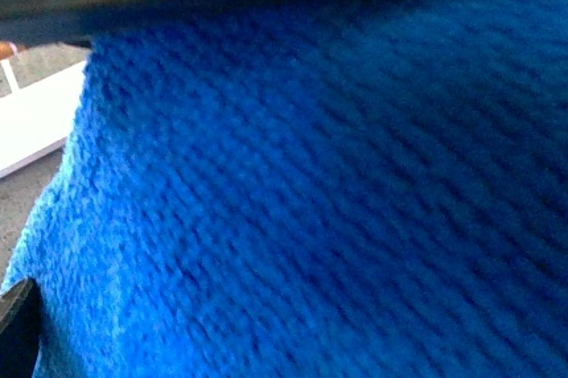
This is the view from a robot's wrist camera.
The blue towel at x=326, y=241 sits 4cm from the gripper's fingertips.
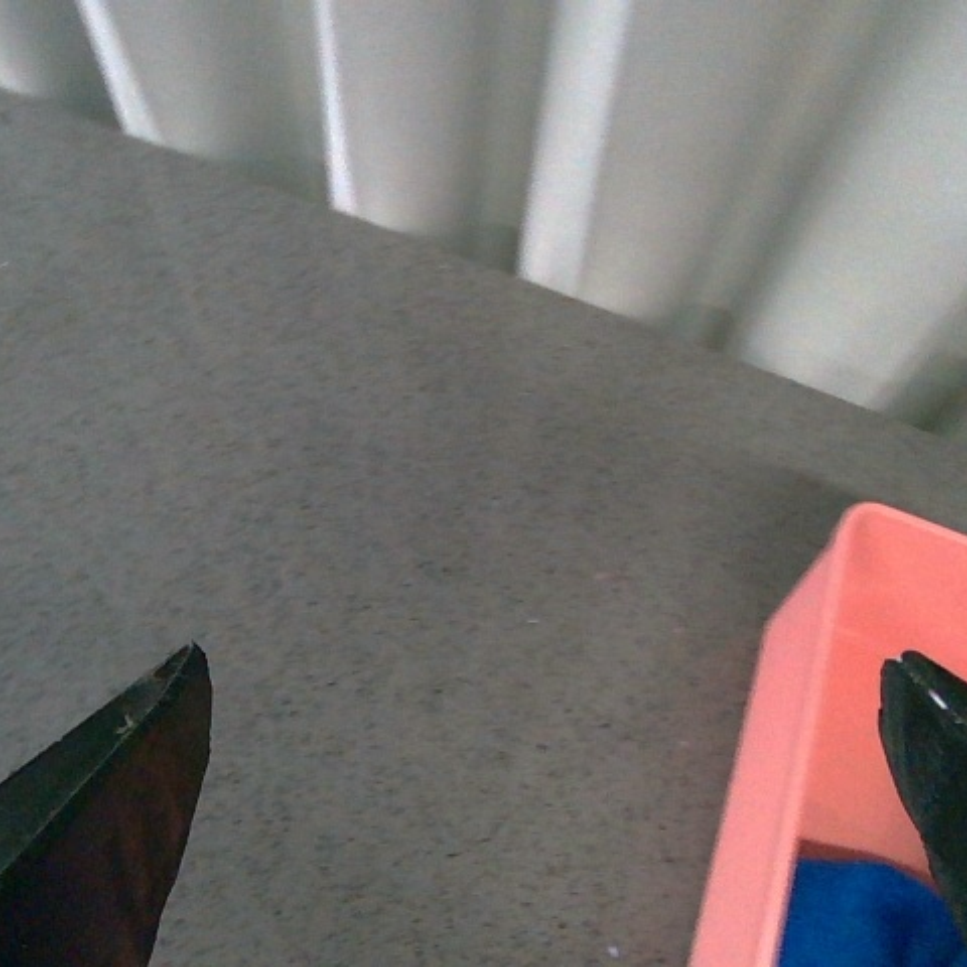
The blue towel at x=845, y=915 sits 32cm from the gripper's fingertips.
